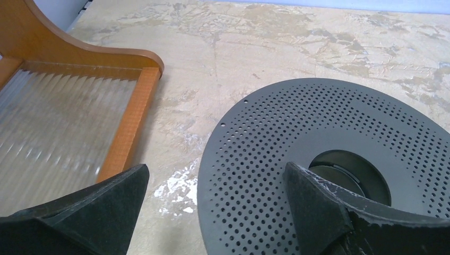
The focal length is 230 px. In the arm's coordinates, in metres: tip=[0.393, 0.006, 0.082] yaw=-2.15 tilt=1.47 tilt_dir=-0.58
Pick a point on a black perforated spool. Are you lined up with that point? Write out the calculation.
Black perforated spool: pixel (305, 117)
Spot straight below the gripper: (216, 170)
Offset right in the picture ≈ 0.068 m
Offset up in the picture ≈ 0.047 m
Picture right, in the arm's axes = (cos(yaw), sin(yaw)) = (cos(-2.15), sin(-2.15)) = (-0.547, -0.837)
Picture up, in the arm's axes = (-sin(yaw), cos(yaw)) = (0.837, -0.547)
Move = offset right × picture right + offset up × picture up = 0.068 × (-0.547, -0.837) + 0.047 × (0.837, -0.547) = (0.002, -0.083) m
New position = tip + move = (0.393, 0.006) + (0.002, -0.083) = (0.395, -0.077) m
Length of the move = √(0.002² + (-0.083)²) = 0.083 m
Lined up (within 0.02 m)? 0.083 ≥ 0.02, so no
